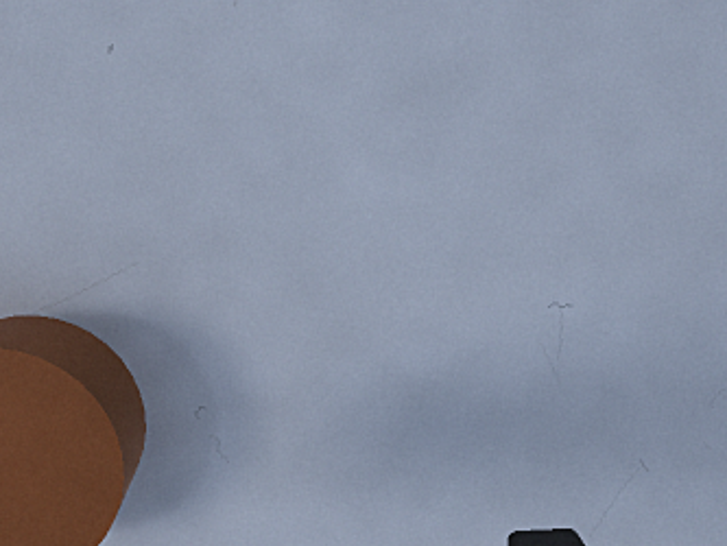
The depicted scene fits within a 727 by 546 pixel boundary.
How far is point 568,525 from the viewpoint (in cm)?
18.8

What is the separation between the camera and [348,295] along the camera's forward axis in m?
0.17

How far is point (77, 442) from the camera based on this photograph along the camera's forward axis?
0.15 m

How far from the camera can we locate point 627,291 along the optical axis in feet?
0.58

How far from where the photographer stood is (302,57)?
0.16 m

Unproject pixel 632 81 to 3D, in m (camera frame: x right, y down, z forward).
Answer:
(0.052, -0.037, 0.170)

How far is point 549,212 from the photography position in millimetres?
174

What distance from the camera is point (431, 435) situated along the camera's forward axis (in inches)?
7.14

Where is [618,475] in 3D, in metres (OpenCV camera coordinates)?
(0.054, 0.042, 0.186)

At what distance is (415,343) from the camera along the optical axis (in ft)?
0.58

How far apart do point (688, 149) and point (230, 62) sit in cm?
9.2

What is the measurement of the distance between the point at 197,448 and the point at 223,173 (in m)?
0.06

